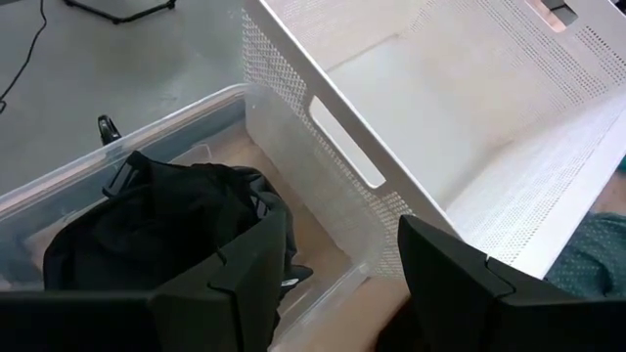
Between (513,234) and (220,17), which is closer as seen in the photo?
(513,234)

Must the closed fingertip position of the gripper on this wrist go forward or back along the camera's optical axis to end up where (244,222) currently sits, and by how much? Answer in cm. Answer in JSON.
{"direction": "forward", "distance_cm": 11.5}

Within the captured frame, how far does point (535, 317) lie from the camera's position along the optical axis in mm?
49

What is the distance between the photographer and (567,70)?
1.339 feet

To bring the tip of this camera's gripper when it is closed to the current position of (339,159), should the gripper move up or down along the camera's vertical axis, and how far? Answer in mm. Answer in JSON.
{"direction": "up", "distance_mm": 34}

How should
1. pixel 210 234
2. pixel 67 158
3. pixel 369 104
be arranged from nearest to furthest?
1. pixel 210 234
2. pixel 369 104
3. pixel 67 158

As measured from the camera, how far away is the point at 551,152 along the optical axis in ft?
1.187

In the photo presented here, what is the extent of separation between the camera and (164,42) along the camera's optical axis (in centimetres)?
140.4

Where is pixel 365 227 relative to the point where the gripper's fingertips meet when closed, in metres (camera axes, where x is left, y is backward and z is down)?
(-0.037, -0.186, 0.026)

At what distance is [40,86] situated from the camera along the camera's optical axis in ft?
3.887

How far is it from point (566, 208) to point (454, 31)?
1.150ft

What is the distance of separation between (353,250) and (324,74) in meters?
0.218

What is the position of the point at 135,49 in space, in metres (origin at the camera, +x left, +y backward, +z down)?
(0.776, -1.354, -0.559)

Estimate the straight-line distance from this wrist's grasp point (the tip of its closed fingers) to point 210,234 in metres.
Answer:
0.121

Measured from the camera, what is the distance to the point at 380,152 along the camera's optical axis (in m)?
0.205

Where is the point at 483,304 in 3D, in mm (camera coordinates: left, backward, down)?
(-33, -61, 24)

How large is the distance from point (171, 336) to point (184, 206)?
176 millimetres

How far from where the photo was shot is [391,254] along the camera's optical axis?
28.4 centimetres

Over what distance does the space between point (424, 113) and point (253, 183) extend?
0.316 metres

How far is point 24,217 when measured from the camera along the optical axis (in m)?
0.306

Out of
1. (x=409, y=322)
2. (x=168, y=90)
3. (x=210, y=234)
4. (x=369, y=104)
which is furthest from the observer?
(x=168, y=90)

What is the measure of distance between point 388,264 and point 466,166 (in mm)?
270

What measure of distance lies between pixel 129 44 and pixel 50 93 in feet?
1.204

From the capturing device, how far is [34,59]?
1.217 m

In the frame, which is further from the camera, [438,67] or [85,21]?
[85,21]

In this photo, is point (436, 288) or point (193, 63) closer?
point (436, 288)

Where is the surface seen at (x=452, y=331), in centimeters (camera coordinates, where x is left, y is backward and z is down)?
(-3.2, -7.2, 3.5)
